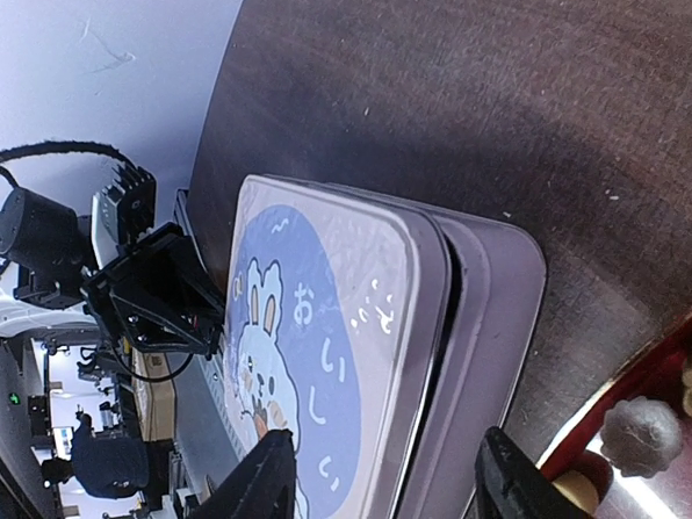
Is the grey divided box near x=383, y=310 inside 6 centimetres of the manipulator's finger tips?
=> yes
